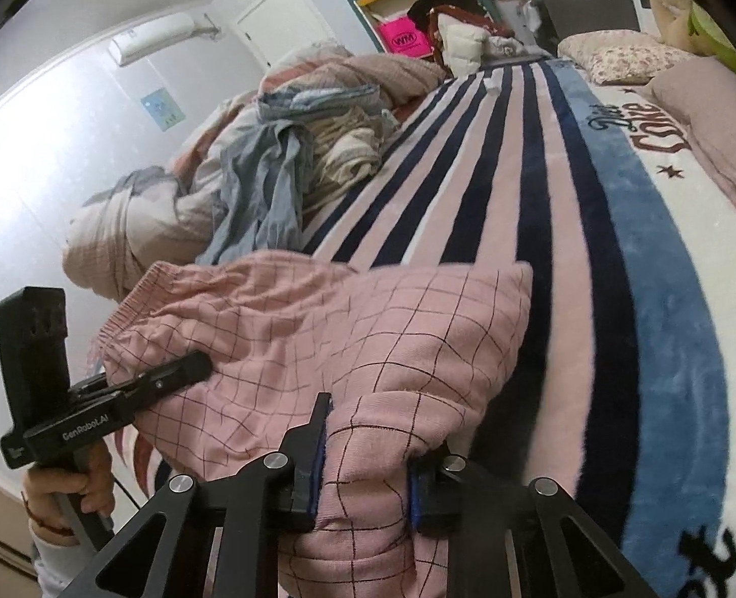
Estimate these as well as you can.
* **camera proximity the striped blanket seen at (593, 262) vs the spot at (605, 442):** spot at (605, 442)
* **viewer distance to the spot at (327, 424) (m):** 0.09
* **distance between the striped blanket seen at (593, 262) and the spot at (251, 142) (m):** 0.55
